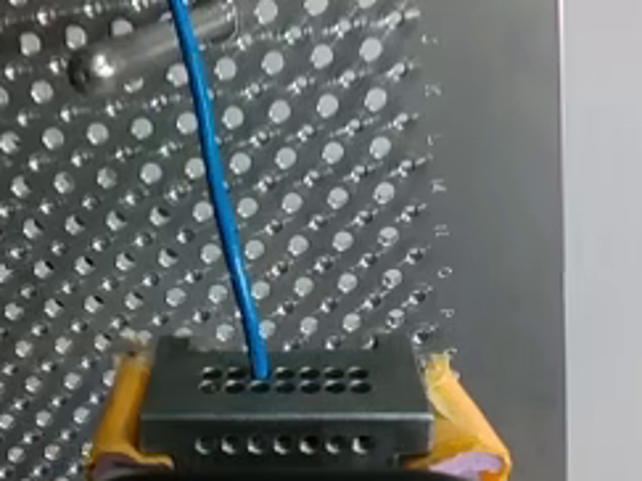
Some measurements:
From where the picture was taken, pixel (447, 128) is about 13.1 in away.
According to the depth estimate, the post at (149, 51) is 8.1 in from the camera.
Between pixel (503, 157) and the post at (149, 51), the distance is 6.9 in.
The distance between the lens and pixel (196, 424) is 4.3 in.
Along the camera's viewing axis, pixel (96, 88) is 7.0 in out.
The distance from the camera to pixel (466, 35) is 12.6 in.
